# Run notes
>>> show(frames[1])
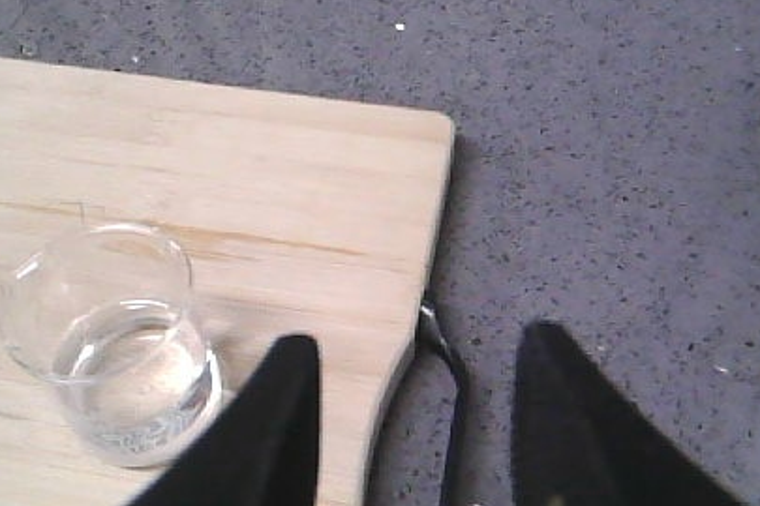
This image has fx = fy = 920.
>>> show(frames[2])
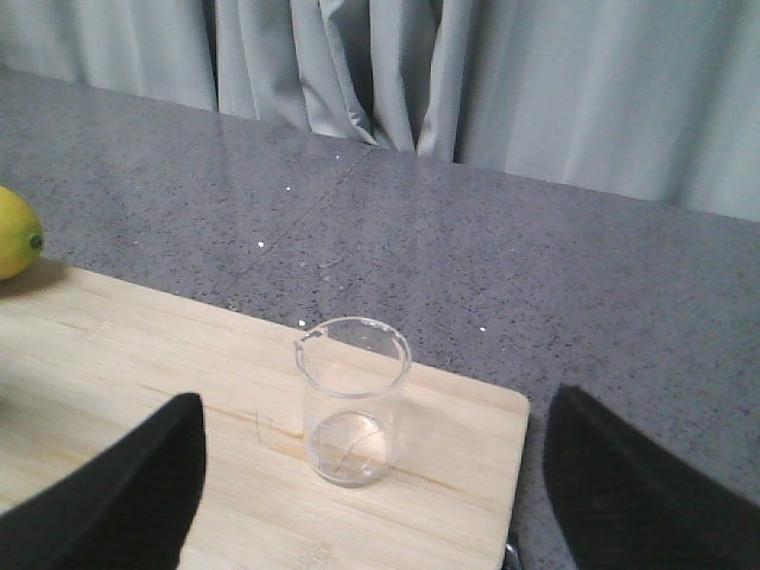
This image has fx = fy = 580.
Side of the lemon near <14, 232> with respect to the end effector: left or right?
Left.
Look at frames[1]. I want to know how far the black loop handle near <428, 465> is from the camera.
28.8 cm.
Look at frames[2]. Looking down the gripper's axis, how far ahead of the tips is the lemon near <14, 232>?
23.1 cm.
